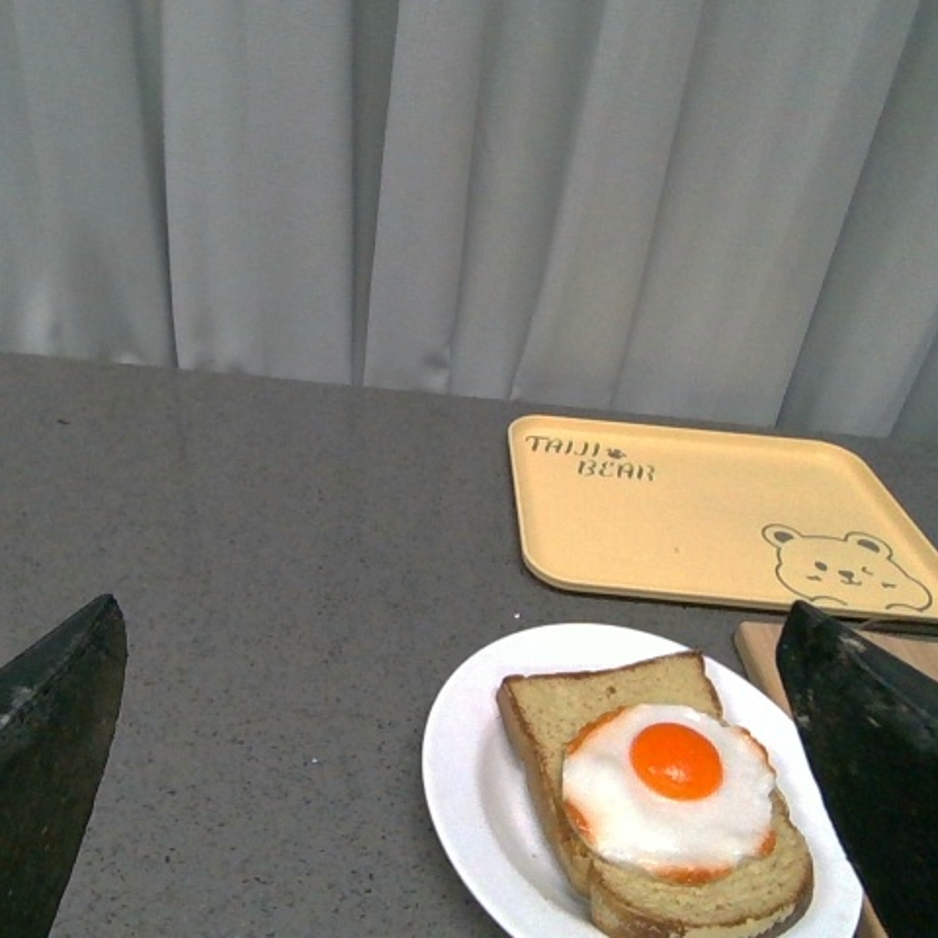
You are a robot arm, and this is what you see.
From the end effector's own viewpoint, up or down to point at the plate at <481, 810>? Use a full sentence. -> The gripper, to aim squarely at the plate at <481, 810>, must move in the image down.
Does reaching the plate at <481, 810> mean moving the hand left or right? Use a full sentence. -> The lateral correction needed for the plate at <481, 810> is to the right.
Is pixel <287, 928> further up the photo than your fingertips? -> No.
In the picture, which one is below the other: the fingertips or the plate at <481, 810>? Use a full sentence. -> The plate at <481, 810> appears below the fingertips in the picture.
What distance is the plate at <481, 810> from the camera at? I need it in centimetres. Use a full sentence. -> The distance between the camera and the plate at <481, 810> comes out to 36.2 centimetres.
